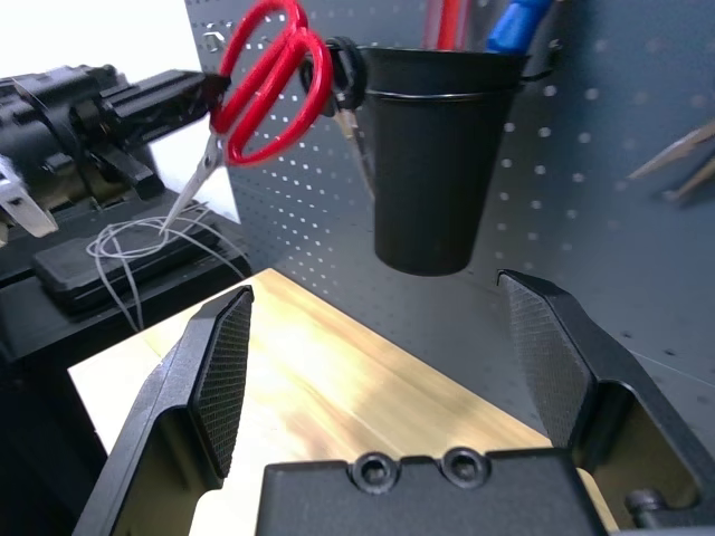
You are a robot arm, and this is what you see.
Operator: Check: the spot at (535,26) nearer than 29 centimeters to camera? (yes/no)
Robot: Yes
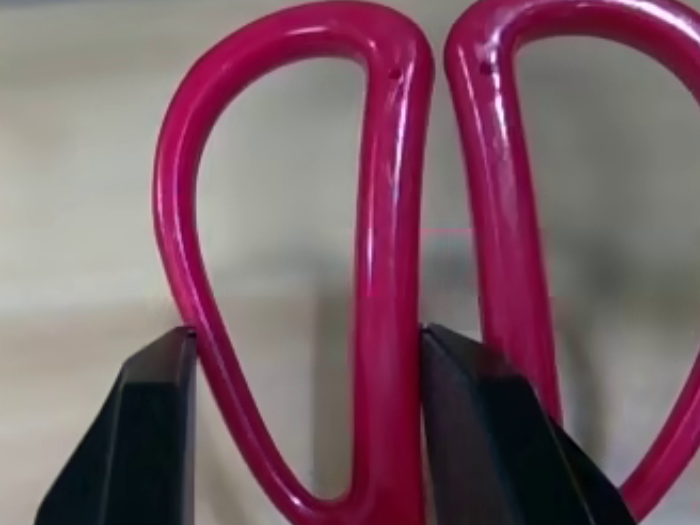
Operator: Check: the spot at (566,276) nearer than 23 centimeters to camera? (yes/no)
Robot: Yes
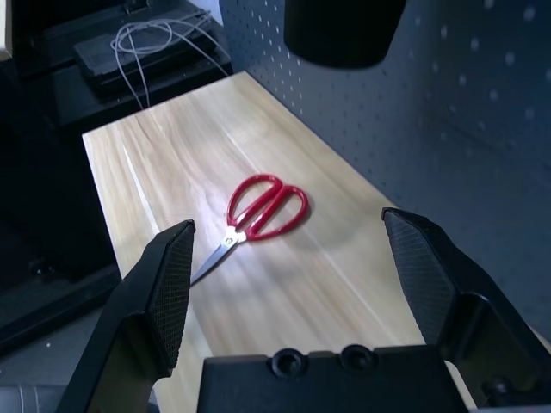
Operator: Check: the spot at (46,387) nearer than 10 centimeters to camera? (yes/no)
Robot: No
